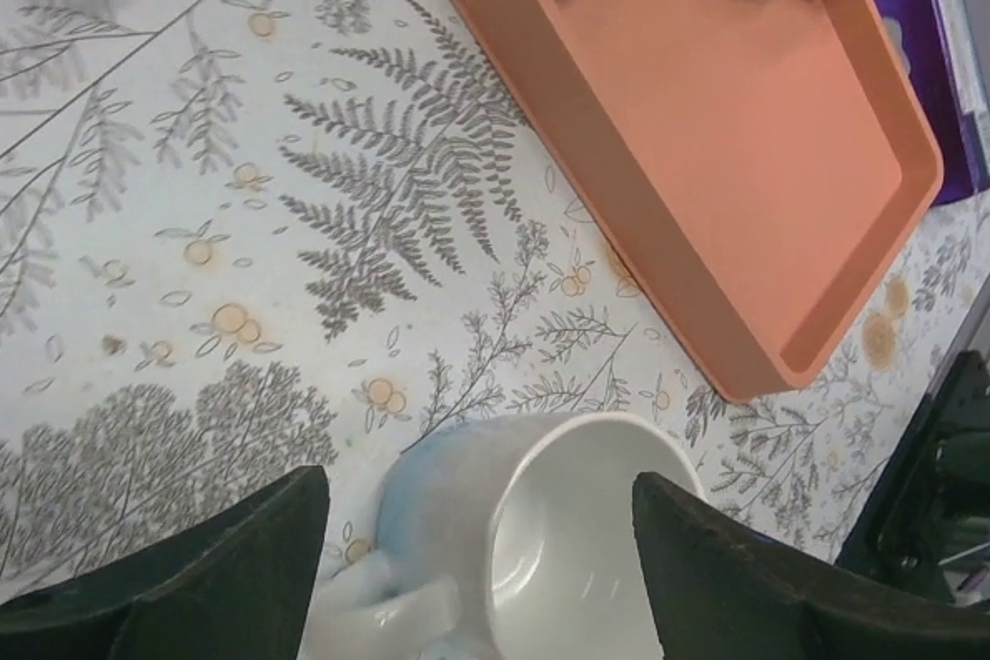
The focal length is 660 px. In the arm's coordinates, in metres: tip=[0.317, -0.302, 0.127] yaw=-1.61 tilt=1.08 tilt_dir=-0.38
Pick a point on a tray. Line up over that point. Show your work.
Tray: at (742, 142)
Where the gripper would land: (329, 479)
Gap right in the picture ≈ 0.211 m
Gap up in the picture ≈ 0.177 m
Picture right, in the arm's axes = (cos(yaw), sin(yaw)) = (cos(-1.61), sin(-1.61)) = (-0.039, -0.999)
Picture up, in the arm's axes = (-sin(yaw), cos(yaw)) = (0.999, -0.039)
Move = gap right × picture right + gap up × picture up = 0.211 × (-0.039, -0.999) + 0.177 × (0.999, -0.039) = (0.169, -0.218) m
Target = tip + move = (0.317, -0.302) + (0.169, -0.218) = (0.486, -0.520) m
Distance to move = √(0.169² + (-0.218)²) = 0.276 m
Already lined up (within 0.02 m)? 0.276 ≥ 0.02, so no
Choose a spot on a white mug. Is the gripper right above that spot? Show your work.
White mug: at (461, 582)
Where the gripper would land: (329, 479)
Gap right in the picture ≈ 0.014 m
Gap up in the picture ≈ -0.028 m
Picture right, in the arm's axes = (cos(yaw), sin(yaw)) = (cos(-1.61), sin(-1.61)) = (-0.039, -0.999)
Picture up, in the arm's axes = (-sin(yaw), cos(yaw)) = (0.999, -0.039)
Move = gap right × picture right + gap up × picture up = 0.014 × (-0.039, -0.999) + (-0.028) × (0.999, -0.039) = (-0.029, -0.013) m
Target = tip + move = (0.317, -0.302) + (-0.029, -0.013) = (0.288, -0.315) m
Distance to move = √((-0.029)² + (-0.013)²) = 0.032 m
Lined up (within 0.02 m)? 0.032 ≥ 0.02, so no
